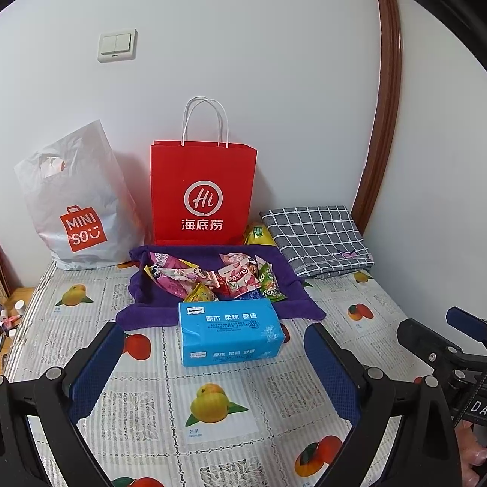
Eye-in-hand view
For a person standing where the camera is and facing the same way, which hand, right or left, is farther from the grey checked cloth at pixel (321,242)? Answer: left
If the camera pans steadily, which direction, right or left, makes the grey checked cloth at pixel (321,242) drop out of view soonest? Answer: left
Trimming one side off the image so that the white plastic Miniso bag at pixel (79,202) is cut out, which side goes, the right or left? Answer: left
